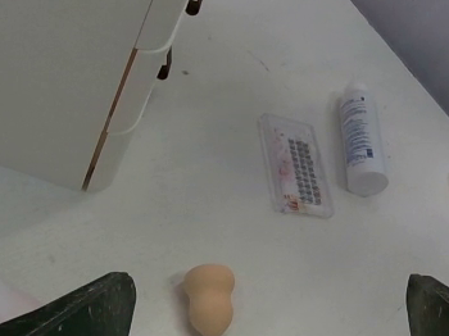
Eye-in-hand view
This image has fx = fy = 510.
What lateral direction should the gripper take to retreat from the white bottle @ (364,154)? Format: JSON

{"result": "left"}

fingertips past the white bottle after moving the gripper 20 inches forward? Format: JSON

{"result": true}

